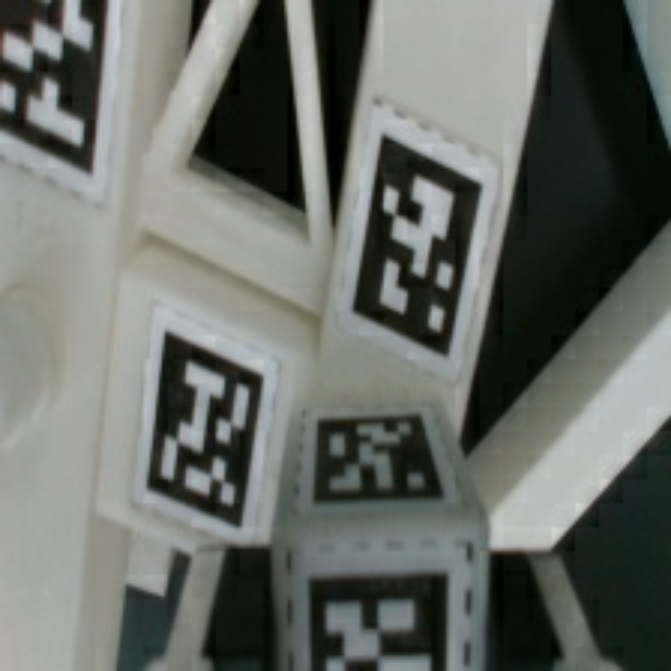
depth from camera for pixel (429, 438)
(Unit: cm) ~7.4 centimeters
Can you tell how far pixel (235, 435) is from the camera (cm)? ~9.5 centimeters
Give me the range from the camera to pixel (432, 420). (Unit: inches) ~3.1 inches
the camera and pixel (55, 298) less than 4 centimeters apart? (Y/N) N
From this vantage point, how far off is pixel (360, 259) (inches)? ~3.5 inches
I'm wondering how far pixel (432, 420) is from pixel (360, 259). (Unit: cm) ~2.3 centimeters
